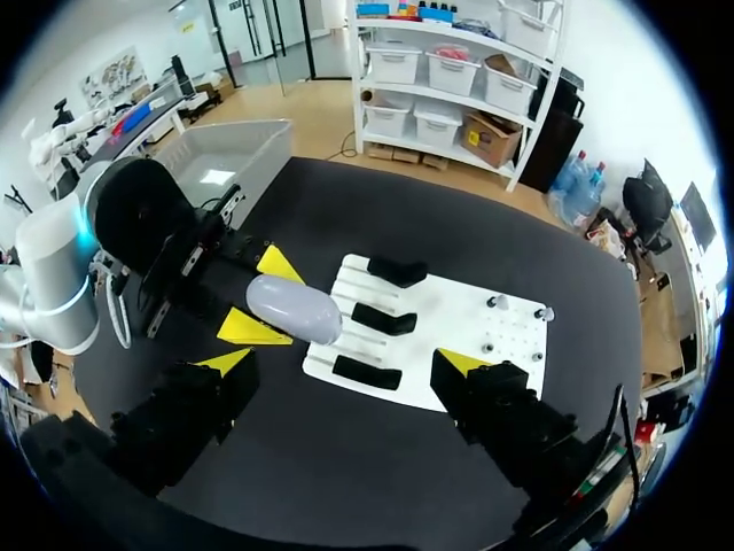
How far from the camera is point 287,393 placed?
0.236 metres

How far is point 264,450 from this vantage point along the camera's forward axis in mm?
200

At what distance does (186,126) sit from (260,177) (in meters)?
3.555

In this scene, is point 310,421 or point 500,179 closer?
point 310,421

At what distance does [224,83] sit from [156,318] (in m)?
4.298

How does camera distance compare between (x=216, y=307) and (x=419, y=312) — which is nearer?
(x=216, y=307)

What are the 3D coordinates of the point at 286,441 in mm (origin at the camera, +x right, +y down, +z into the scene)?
(-72, 189, 208)

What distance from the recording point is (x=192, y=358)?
0.828 feet

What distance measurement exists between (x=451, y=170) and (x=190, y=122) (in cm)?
348.8

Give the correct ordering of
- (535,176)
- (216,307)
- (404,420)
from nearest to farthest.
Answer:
(216,307), (404,420), (535,176)

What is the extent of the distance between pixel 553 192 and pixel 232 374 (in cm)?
204.6

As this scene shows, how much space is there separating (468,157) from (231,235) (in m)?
1.630

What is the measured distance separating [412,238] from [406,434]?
0.824ft

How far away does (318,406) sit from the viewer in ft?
0.748

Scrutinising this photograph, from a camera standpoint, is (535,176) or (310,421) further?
(535,176)

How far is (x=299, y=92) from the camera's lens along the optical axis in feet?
8.130

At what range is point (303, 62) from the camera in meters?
2.478

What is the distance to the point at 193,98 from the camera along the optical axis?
2347 mm

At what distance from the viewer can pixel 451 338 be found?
25.2cm

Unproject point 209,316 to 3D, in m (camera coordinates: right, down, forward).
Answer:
(-0.085, 0.029, 0.125)

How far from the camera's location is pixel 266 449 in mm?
201

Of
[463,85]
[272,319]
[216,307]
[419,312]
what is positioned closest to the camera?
[272,319]

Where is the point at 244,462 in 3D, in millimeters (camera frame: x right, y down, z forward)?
(-124, 223, 191)
